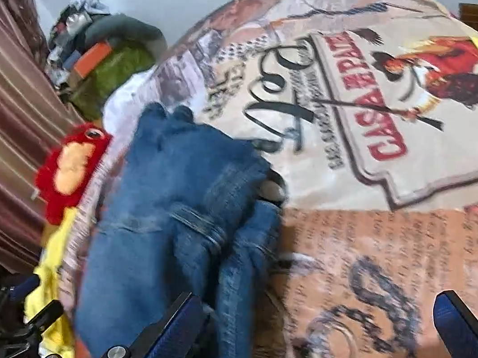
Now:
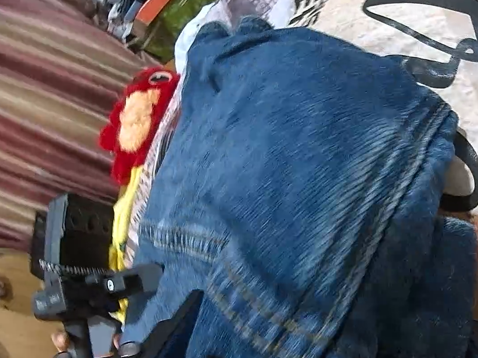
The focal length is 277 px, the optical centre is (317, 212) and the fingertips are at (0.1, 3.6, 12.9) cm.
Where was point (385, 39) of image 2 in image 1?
[251, 129]
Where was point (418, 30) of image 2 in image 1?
[267, 125]
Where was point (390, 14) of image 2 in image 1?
[256, 116]
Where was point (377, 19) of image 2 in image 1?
[249, 118]
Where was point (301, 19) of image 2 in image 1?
[210, 111]
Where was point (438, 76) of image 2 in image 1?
[272, 147]
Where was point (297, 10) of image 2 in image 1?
[208, 102]
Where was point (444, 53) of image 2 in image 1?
[277, 136]
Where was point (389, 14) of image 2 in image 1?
[256, 115]
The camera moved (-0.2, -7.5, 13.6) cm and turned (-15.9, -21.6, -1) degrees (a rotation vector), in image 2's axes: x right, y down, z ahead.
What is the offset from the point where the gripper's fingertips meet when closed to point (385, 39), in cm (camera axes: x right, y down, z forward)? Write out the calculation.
Same point in image 1: (251, 129)
Lens distortion: too large to triangulate
Depth ≈ 12.9 cm
Right of the camera ≈ 3.8 cm
Down from the camera ≈ -9.6 cm
Offset = (right, down, depth) − fingertips = (3.8, -9.6, 12.9) − (0.1, 3.6, 12.9) = (3.7, -13.2, 0.0) cm
Between the fingers? no
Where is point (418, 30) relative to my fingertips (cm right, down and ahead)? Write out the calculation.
Same point in image 1: (267, 125)
Lens distortion: too large to triangulate
Depth ≈ 11.7 cm
Right of the camera ≈ 5.4 cm
Down from the camera ≈ -9.7 cm
Offset = (right, down, depth) − fingertips = (5.4, -9.7, 11.7) − (0.1, 3.6, 12.9) = (5.3, -13.3, -1.2) cm
Between the fingers? no
